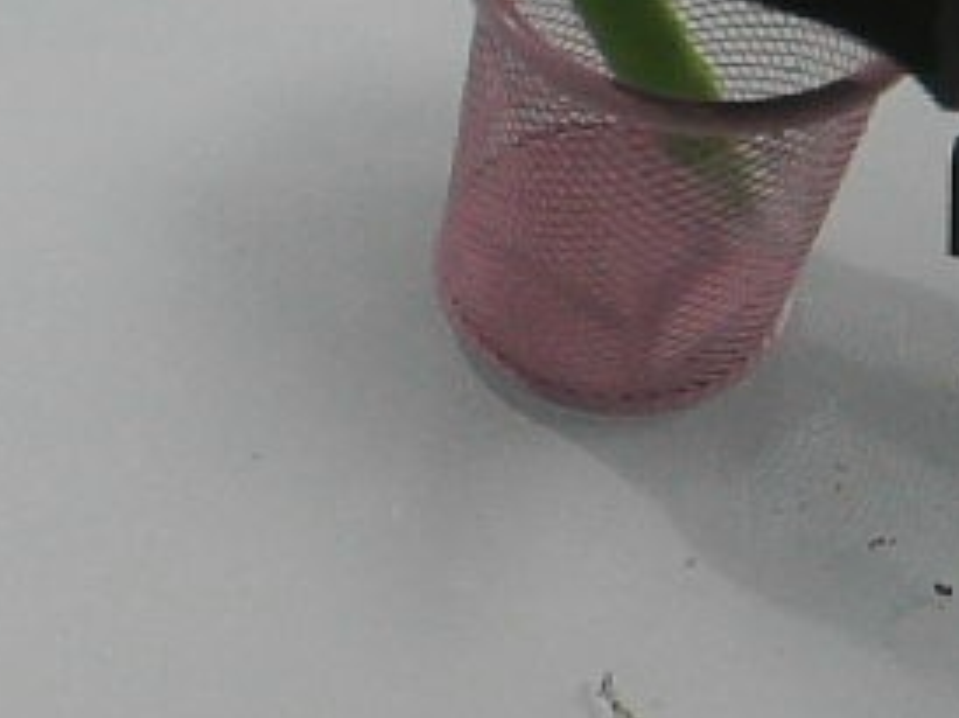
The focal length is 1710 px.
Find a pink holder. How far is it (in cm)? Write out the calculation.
Pixel: (624, 246)
Edges: (462, 109), (803, 265)
Apparent span = sqrt((803 - 462)^2 + (265 - 109)^2) = 375 px
Actual span ≈ 7.8 cm
Depth = focal length * actual span / apparent span = 1710 * 7.8 / 375 = 35.6 cm
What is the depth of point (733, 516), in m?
0.371
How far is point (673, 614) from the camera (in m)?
0.361
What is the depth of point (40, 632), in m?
0.363
